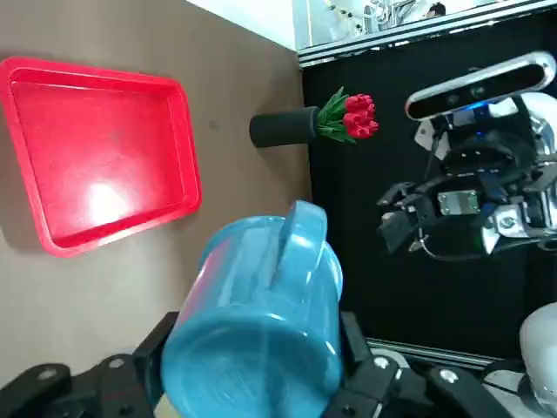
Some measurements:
<question>Give me the direct distance from the surface at (519, 27) to the surface at (284, 405). Reply in plain English.</question>
<answer>My estimate is 52.2 in.</answer>
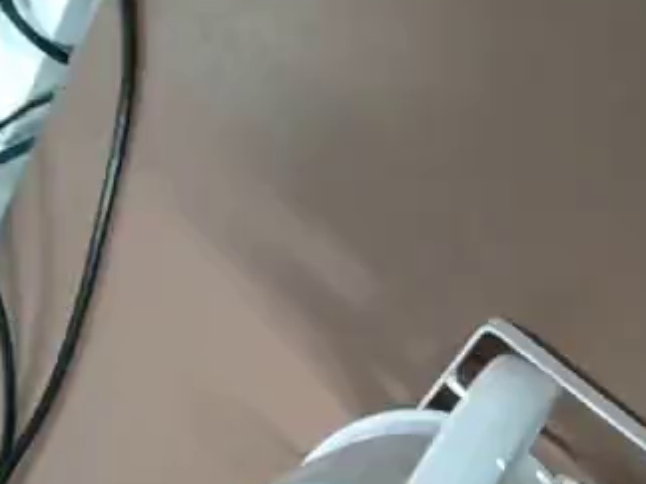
<question>Give me the direct distance from the surface at (188, 461) to the surface at (393, 118). Reply in plain English.</question>
<answer>My estimate is 6.8 in.</answer>
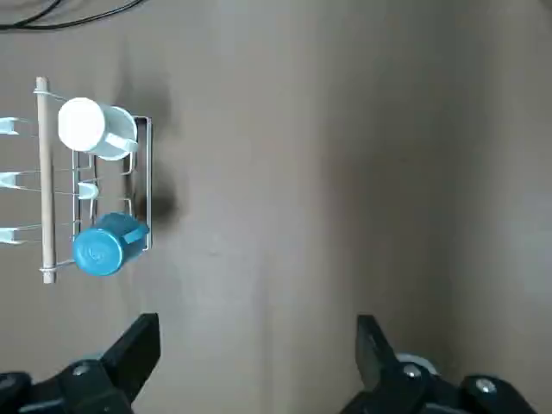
<question>Give me the direct distance from the surface at (260, 368) to the surface at (451, 28). Reply in plain English.</question>
<answer>My estimate is 26.5 in.</answer>
